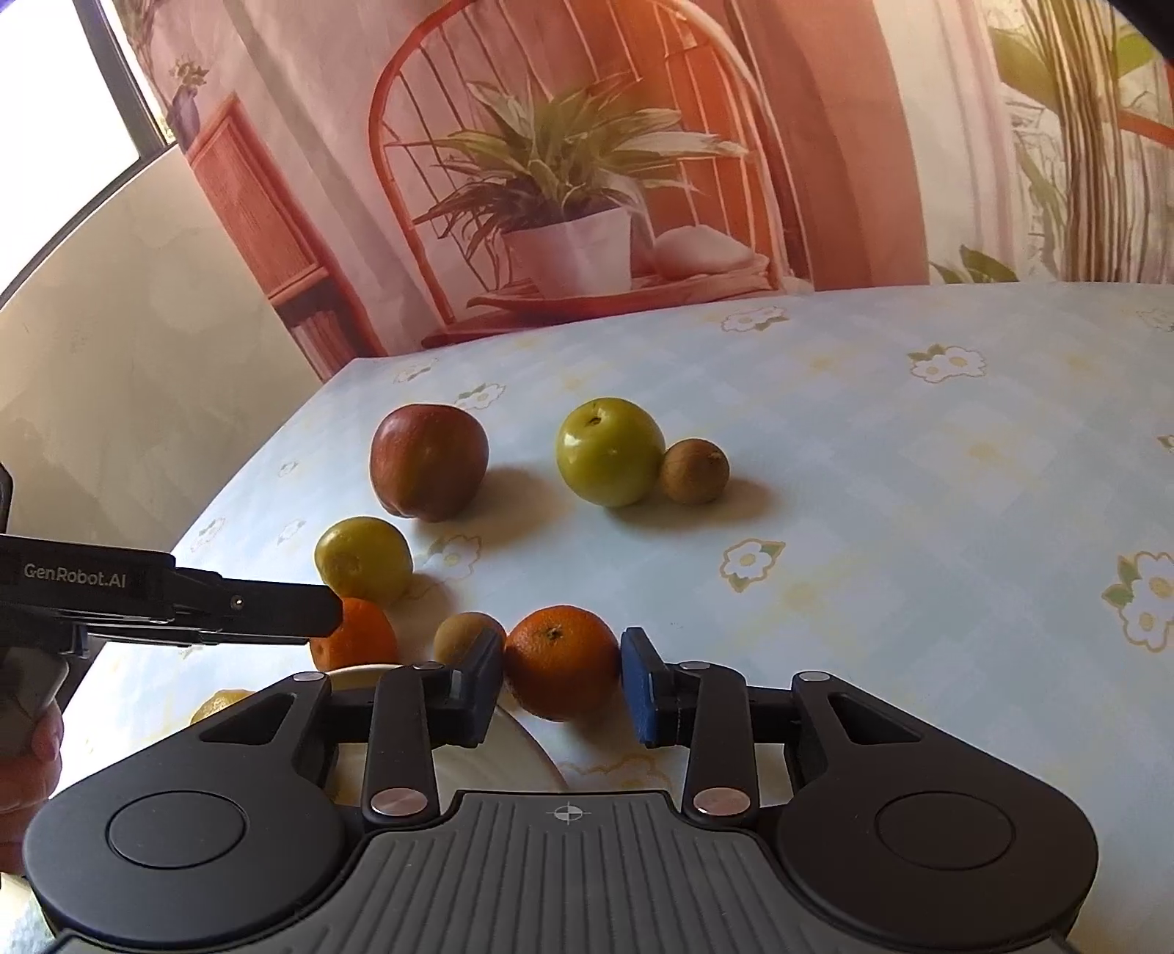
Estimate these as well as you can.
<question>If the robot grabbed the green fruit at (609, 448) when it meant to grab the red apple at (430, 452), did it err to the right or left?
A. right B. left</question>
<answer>A</answer>
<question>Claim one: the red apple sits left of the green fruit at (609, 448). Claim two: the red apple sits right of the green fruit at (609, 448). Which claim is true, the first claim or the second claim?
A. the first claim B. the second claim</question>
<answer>A</answer>
